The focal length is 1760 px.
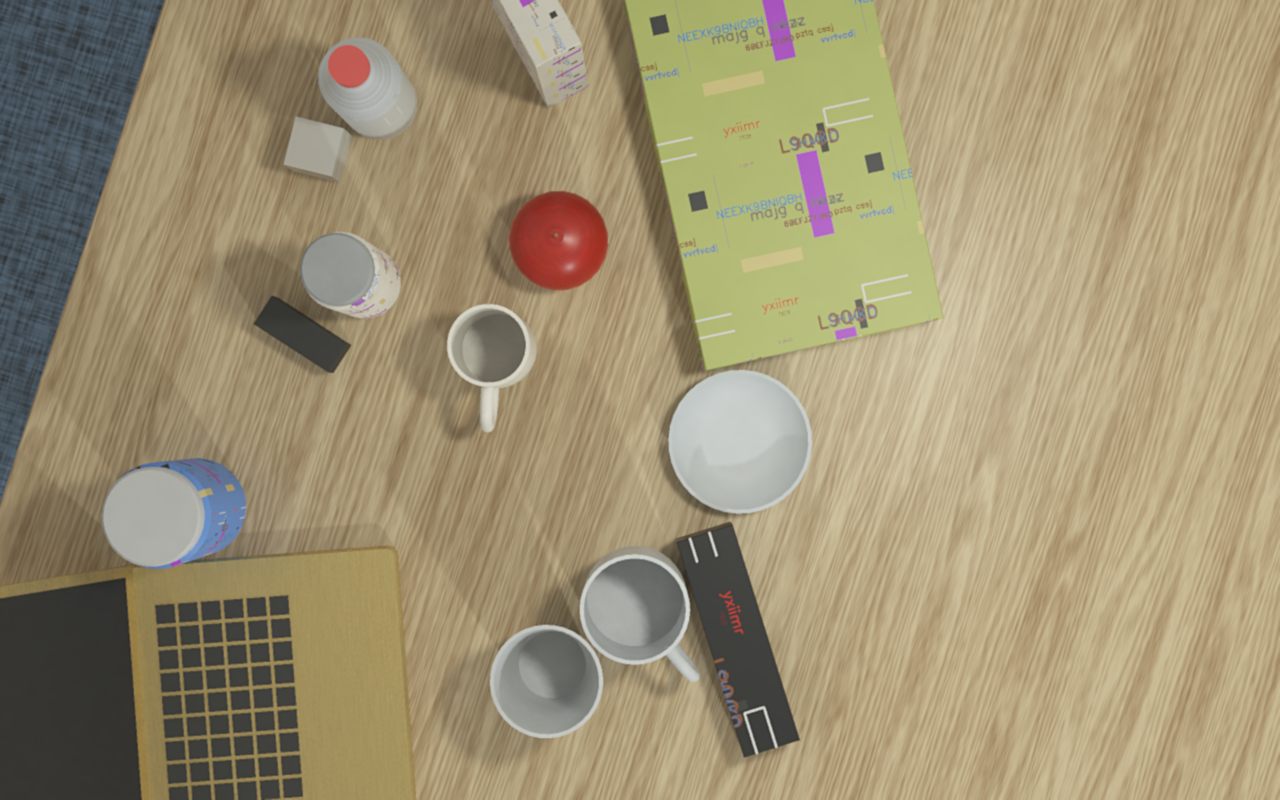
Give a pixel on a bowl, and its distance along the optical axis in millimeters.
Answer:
(740, 441), 1474 millimeters

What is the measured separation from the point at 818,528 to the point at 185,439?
1.761 feet

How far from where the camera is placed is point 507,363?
1.474 m

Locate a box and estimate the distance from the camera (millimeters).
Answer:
(737, 639), 1436 millimeters

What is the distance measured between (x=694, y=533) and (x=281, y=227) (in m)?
0.431

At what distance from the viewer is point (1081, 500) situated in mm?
1477

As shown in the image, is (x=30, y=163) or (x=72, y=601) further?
(x=30, y=163)

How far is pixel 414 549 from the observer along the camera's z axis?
147.7cm

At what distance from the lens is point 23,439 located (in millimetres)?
1478

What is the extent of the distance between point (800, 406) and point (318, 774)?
0.504m

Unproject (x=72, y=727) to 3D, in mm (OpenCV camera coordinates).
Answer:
(-449, 259, 1393)

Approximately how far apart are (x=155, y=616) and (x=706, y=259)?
54.5 cm

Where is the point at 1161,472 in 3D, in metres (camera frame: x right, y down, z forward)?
(0.438, 0.061, 1.478)

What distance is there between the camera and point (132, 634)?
146.0 centimetres

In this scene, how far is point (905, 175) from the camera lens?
4.666 ft

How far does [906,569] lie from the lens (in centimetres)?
147.7

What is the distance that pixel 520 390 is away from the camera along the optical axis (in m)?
1.478
